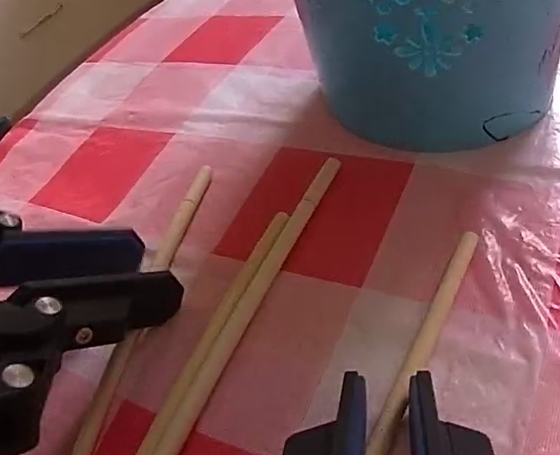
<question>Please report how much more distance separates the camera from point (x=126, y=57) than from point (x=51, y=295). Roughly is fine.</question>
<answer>18 cm farther.</answer>
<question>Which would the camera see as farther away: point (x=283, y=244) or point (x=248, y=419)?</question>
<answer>Point (x=283, y=244) is further away.</answer>
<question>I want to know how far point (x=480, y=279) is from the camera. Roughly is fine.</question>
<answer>15 cm or so.</answer>
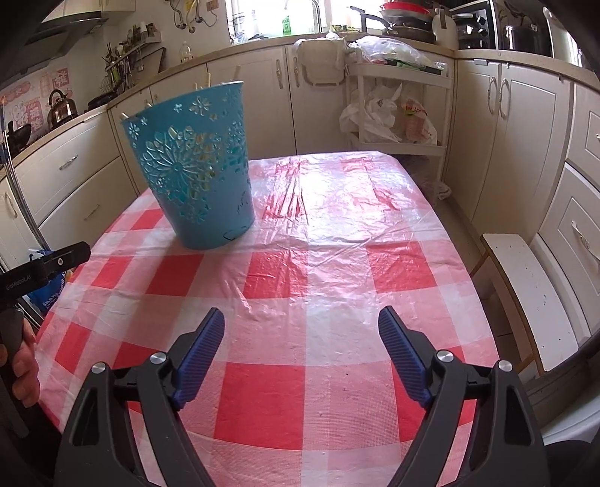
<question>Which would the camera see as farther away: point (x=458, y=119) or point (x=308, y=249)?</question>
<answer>Point (x=458, y=119) is further away.</answer>
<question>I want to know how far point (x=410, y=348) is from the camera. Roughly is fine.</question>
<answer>8 cm or so.</answer>
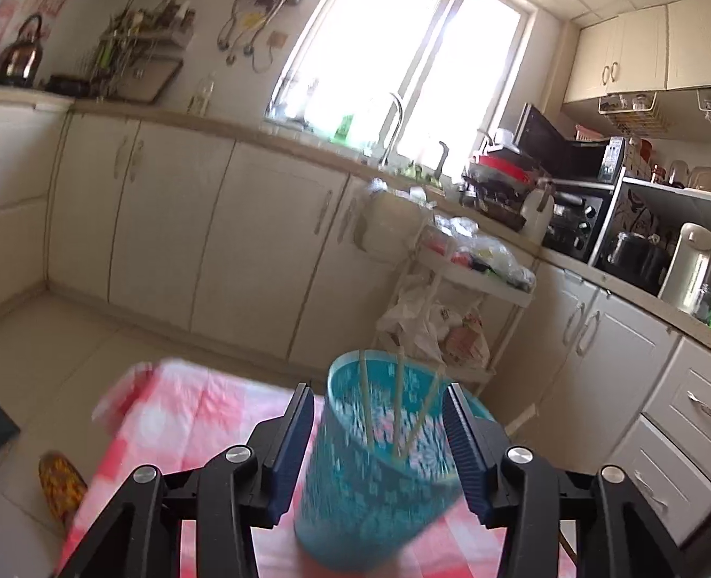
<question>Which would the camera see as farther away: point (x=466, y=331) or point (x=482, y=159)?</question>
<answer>Point (x=482, y=159) is further away.</answer>
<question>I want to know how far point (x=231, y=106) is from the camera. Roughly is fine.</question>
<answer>131 cm or so.</answer>
